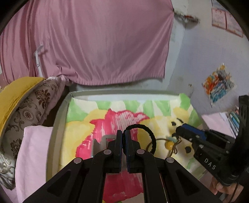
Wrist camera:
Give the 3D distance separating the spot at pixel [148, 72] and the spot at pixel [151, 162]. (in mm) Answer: It's about 1183 mm.
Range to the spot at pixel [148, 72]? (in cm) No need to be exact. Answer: It's about 110 cm away.
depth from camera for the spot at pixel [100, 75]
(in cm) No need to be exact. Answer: 105 cm from the camera.
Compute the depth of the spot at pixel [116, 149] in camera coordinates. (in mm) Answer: That's 82 mm.
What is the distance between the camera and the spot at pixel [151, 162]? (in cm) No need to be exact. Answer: It's about 6 cm away.
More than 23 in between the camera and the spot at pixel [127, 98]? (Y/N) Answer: N
